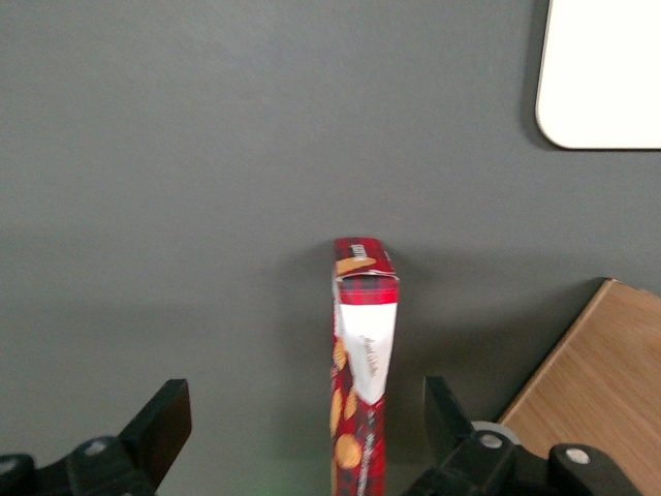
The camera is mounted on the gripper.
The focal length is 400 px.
Of the two, the box near (364,340) and pixel (212,230), the farther is pixel (212,230).
Pixel (640,285) lies at a distance from the box near (364,340) of about 11.5 inches.
In camera coordinates, pixel (478,411) has a depth of 16.5 inches.
Along the camera's viewing axis, pixel (640,285) is 14.8 inches out.
The range offset of pixel (513,428) beyond pixel (128,81) is 2.4 inches.
From where the picture was taken, pixel (108,166) is about 13.7 inches away.
